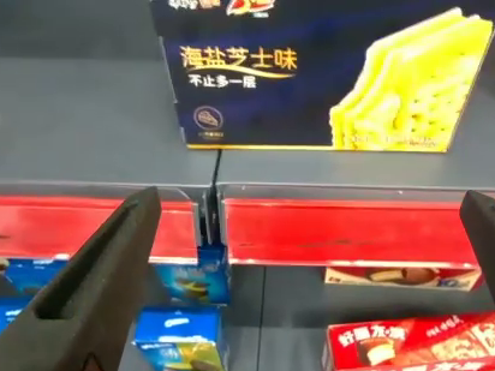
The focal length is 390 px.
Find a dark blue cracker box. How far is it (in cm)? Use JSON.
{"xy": [197, 281], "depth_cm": 55.6}
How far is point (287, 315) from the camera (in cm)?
60.2
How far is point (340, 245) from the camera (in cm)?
22.5
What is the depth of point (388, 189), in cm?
22.1
